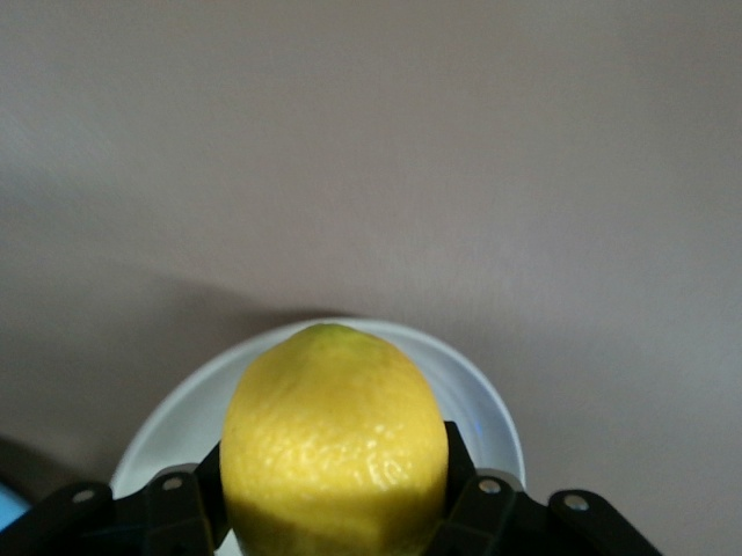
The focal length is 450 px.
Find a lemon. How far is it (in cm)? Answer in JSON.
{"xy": [333, 452], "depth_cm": 10.2}
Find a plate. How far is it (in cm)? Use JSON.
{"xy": [181, 431], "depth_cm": 18.0}
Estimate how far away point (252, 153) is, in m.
0.20
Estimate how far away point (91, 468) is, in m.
0.19
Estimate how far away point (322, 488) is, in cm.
10.0
